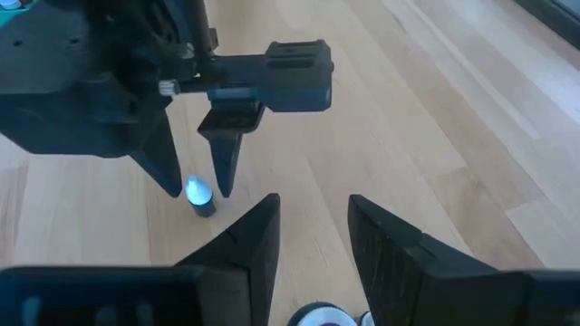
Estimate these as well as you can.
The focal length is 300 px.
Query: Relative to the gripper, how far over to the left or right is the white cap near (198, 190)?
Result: Left by 7.8cm
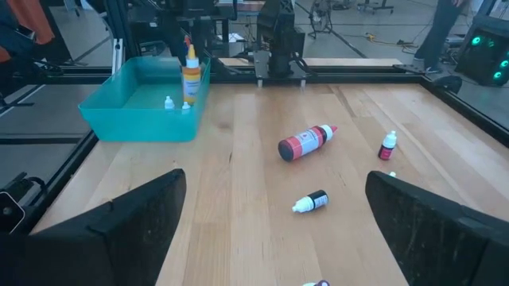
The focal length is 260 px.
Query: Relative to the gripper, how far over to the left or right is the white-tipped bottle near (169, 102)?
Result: Left by 16.4cm
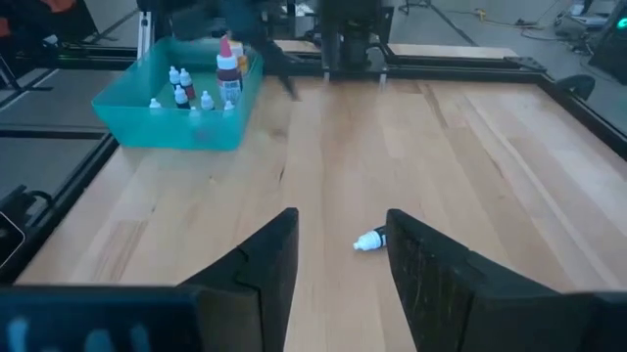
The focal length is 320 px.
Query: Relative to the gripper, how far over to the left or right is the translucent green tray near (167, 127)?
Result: Left by 19.8cm
